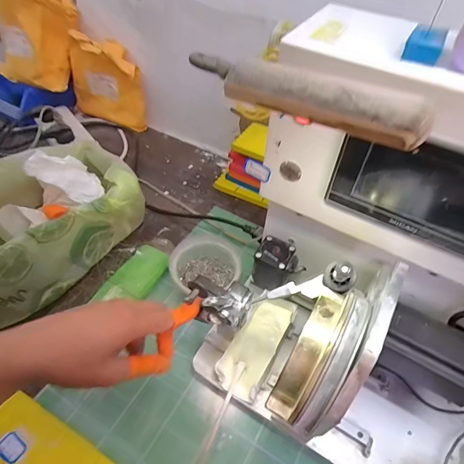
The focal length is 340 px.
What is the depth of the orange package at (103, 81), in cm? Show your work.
Edge pixels: (71, 30), (145, 130)
Real size ≈ 26.3 cm
Size in pixels = √((145 - 71)² + (130 - 30)²) = 124 px
Distance from the camera = focal length · real size / size in pixels = 340 · 26.3 / 124 = 72.1 cm
